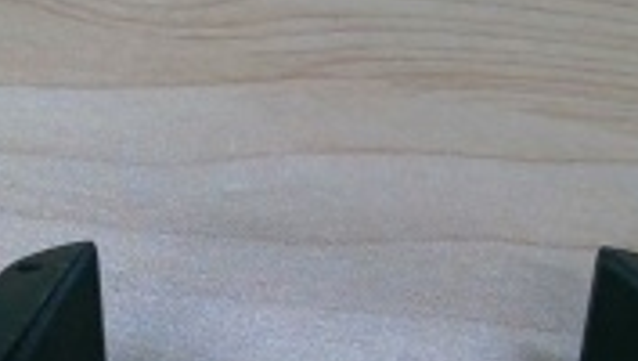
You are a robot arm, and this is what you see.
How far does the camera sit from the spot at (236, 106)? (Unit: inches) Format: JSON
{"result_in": 5.2}
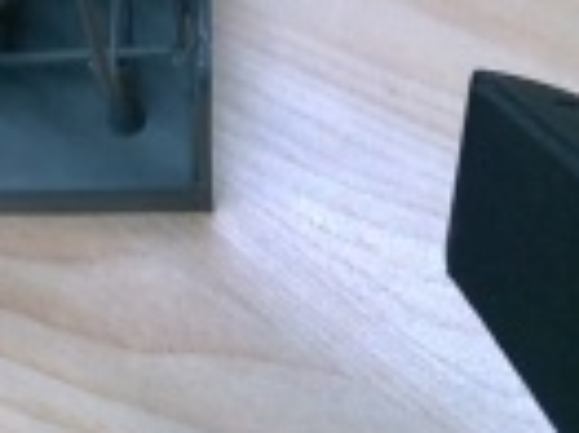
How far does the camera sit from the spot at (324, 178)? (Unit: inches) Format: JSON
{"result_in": 9.7}
